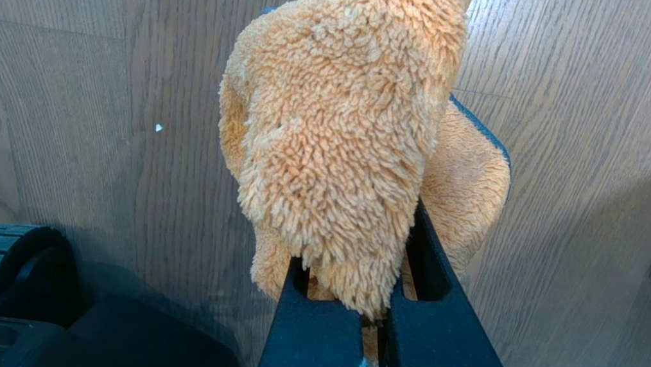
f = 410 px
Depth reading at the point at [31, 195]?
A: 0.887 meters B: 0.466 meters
B: 0.466 meters
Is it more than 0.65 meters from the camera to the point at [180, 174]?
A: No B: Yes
A: No
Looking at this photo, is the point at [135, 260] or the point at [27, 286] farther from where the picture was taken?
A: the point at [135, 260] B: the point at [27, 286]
A: the point at [135, 260]
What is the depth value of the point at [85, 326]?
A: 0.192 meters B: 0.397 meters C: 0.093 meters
B: 0.397 meters
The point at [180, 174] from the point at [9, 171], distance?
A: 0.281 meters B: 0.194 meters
B: 0.194 meters
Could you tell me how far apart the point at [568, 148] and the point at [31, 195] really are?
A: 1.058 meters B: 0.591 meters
B: 0.591 meters
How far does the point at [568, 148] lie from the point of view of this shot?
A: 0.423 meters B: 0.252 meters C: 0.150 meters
A: 0.423 meters
